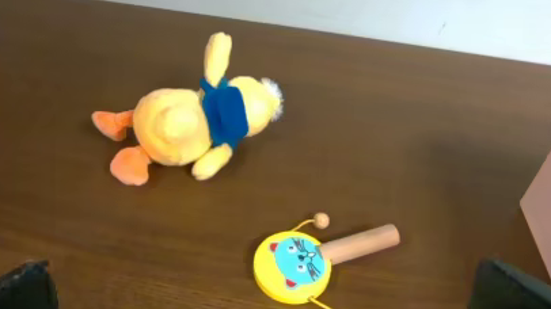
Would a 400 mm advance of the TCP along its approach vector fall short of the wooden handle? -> No
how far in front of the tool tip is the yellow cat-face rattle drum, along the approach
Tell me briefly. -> The yellow cat-face rattle drum is 146 mm ahead.
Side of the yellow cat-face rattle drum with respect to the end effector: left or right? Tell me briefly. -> For the yellow cat-face rattle drum, it's right.
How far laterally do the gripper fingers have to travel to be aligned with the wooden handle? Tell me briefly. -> 59 mm to the right.
